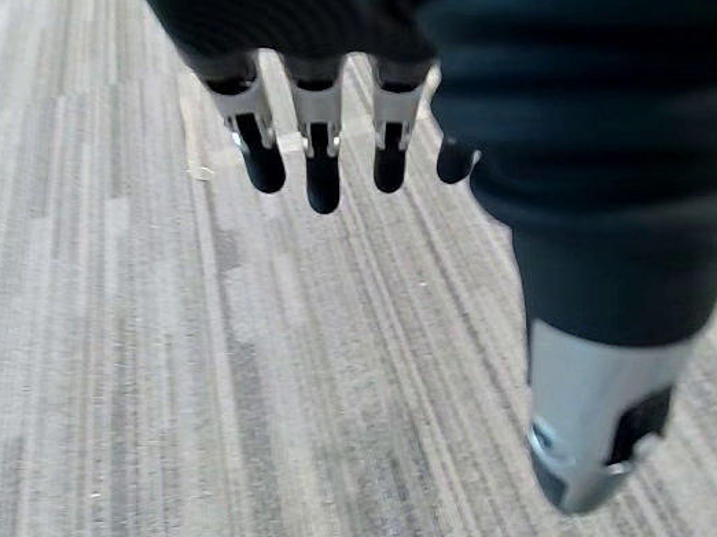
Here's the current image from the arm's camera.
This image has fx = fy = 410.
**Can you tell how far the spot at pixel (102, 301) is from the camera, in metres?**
Maybe 0.489 m.

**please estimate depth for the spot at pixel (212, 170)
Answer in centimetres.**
59.0 cm, roughly.

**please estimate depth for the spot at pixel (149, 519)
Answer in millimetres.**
371 mm or so.

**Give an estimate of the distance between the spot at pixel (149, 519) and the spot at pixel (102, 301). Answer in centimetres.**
~24.5 cm

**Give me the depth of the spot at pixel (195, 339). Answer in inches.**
I'd say 18.0 in.

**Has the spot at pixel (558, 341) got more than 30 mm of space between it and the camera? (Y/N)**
Y

